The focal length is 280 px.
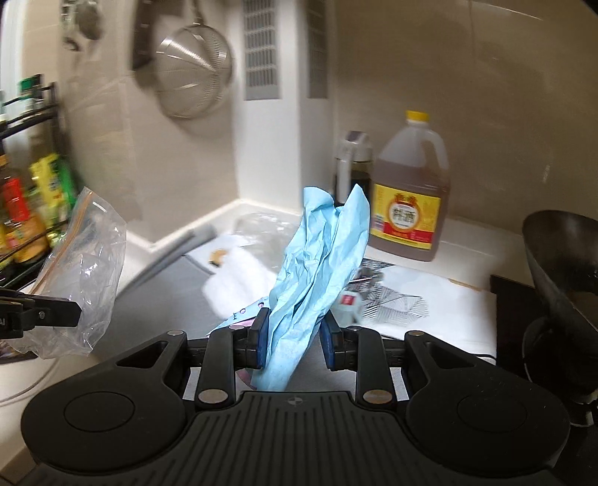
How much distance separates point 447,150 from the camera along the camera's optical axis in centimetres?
43.7

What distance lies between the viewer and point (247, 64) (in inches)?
15.93

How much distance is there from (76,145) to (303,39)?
1.741 ft

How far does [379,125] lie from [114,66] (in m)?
0.471

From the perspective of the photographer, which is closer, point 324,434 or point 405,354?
point 324,434

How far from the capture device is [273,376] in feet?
0.371

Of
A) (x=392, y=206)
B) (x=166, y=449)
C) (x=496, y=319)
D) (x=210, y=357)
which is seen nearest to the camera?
(x=166, y=449)

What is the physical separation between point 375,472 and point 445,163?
0.448 m

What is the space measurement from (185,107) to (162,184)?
12.6 centimetres

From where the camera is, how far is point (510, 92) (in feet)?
1.052

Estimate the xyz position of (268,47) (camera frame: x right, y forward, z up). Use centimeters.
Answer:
(-4.9, 37.1, 33.3)

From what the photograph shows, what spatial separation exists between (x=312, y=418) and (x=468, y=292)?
385 mm

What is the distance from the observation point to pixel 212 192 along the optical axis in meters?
0.494

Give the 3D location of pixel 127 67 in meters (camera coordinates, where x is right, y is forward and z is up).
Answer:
(-0.233, 0.268, 0.249)

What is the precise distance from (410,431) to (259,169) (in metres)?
0.504

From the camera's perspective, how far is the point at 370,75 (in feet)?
1.454

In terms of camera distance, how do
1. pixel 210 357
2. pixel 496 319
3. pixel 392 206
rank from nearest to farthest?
pixel 210 357 < pixel 496 319 < pixel 392 206

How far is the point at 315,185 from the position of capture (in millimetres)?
523

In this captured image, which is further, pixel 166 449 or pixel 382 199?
pixel 382 199

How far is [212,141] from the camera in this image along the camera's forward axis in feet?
1.491

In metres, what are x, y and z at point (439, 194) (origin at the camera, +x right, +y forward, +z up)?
(0.218, 0.389, 0.087)

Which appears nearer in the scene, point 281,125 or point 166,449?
point 166,449

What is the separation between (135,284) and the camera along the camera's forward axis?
375 mm
